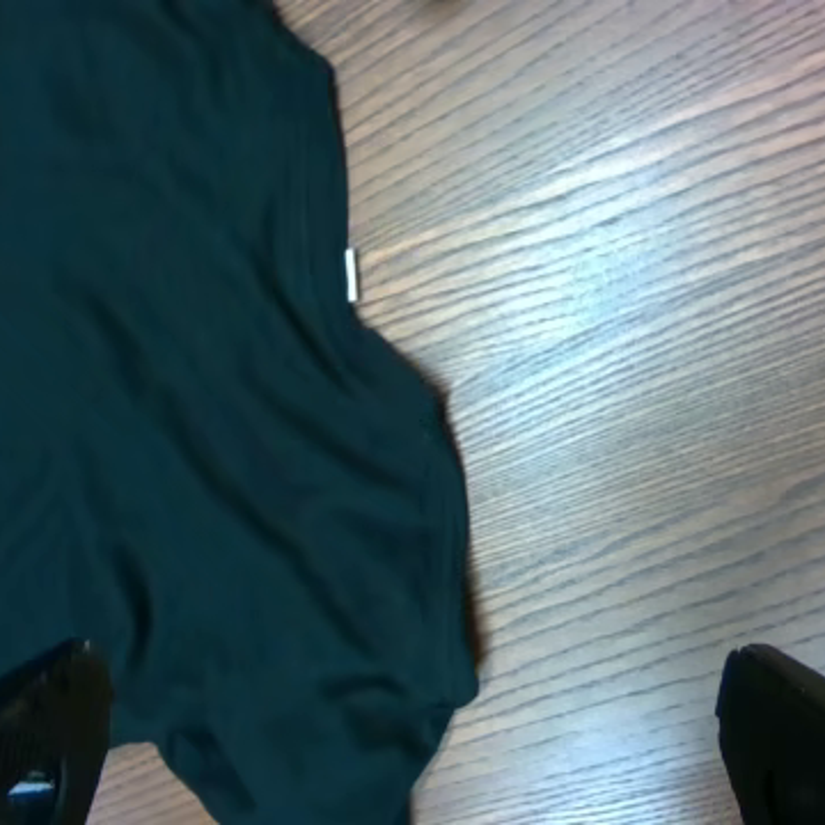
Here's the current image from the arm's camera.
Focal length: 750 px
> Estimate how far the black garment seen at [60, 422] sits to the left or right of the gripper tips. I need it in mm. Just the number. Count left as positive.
+206
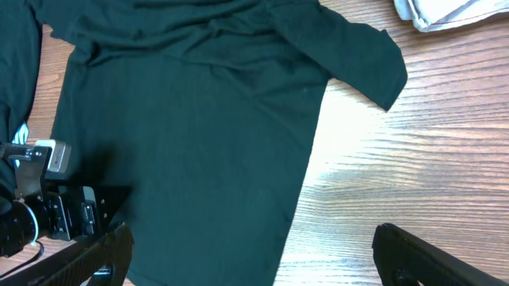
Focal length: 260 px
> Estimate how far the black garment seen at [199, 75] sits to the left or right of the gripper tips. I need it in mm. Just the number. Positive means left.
+83
